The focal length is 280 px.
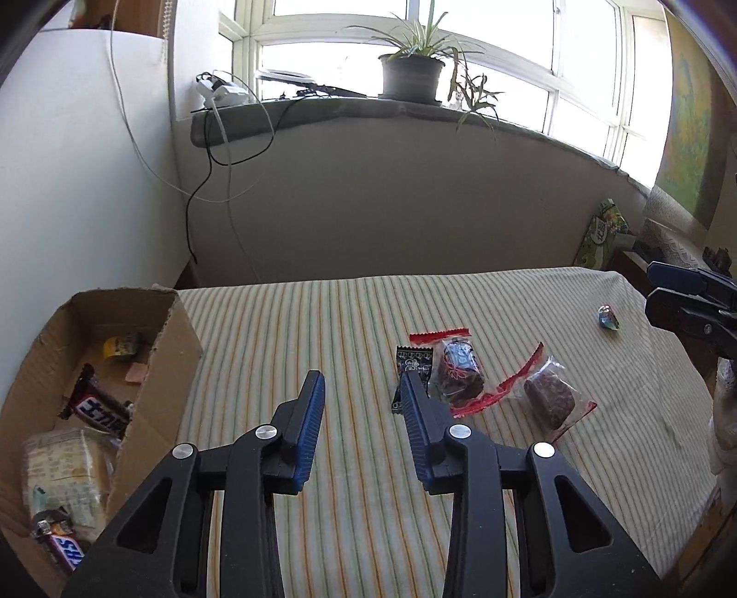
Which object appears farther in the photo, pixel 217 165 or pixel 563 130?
pixel 563 130

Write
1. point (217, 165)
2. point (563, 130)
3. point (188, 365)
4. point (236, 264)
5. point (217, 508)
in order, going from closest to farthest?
point (217, 508)
point (188, 365)
point (217, 165)
point (236, 264)
point (563, 130)

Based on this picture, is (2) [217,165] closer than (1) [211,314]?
No

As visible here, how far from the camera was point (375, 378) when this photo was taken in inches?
8.32

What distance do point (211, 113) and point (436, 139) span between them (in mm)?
459

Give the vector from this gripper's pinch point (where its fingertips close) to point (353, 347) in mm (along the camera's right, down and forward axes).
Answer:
(-8, -1, 103)

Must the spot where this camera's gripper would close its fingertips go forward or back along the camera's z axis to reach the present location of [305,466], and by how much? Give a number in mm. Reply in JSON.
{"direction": "back", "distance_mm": 55}

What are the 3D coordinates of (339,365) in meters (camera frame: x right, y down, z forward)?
(-0.019, 0.047, 0.219)

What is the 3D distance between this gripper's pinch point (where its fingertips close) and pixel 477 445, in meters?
0.070

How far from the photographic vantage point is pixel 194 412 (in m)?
0.174

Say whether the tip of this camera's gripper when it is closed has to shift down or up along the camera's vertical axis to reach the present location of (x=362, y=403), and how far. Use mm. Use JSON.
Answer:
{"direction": "down", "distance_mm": 35}

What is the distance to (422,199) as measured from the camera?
0.585 meters

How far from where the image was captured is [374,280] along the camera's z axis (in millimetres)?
306

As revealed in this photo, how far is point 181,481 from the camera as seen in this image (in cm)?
5.4

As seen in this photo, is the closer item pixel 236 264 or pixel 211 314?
pixel 211 314

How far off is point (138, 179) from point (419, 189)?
0.554 m

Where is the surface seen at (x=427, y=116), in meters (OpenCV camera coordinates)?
(0.131, -0.387, 0.474)

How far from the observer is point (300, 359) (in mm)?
220

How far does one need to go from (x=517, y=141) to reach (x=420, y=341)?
0.611m

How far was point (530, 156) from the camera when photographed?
54.7 cm

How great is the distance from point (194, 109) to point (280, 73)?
1.752ft

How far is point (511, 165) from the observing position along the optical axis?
1.831ft

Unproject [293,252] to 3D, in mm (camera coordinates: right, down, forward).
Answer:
(-153, -119, 607)

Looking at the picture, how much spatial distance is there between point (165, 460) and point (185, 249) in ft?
1.974

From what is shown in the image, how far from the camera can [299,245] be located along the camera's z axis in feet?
1.966

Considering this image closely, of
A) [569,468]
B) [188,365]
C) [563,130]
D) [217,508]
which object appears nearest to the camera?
[569,468]

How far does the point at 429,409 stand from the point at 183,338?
0.181m
